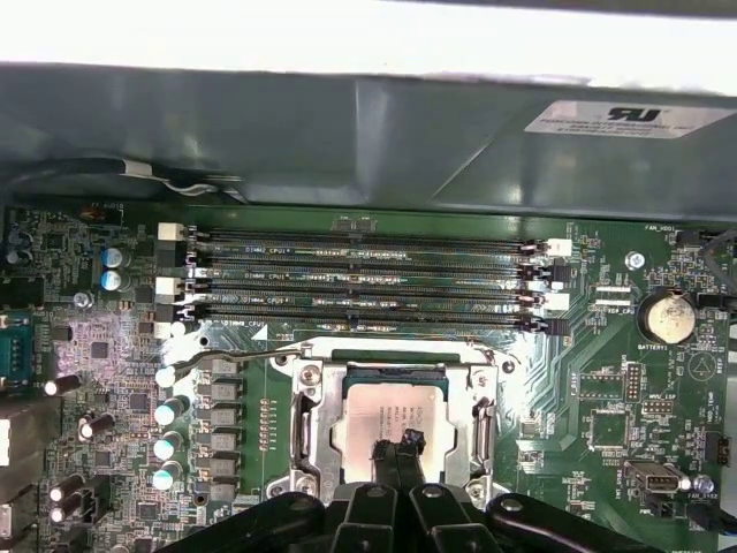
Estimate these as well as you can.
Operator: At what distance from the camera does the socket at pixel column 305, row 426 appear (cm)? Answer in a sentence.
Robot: The distance between the camera and the socket at pixel column 305, row 426 comes out to 18.5 cm.
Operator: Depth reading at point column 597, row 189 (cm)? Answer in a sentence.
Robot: The distance between the camera and point column 597, row 189 comes out to 14.0 cm.
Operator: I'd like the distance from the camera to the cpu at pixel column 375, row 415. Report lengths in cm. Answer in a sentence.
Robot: The camera is separated from the cpu at pixel column 375, row 415 by 18.4 cm.
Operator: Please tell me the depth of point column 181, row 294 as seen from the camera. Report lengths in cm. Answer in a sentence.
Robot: The picture puts point column 181, row 294 at a depth of 17.4 cm.
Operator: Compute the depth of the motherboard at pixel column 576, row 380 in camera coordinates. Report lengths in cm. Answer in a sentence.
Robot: From the viewpoint of this photo, the motherboard at pixel column 576, row 380 is 19.4 cm away.
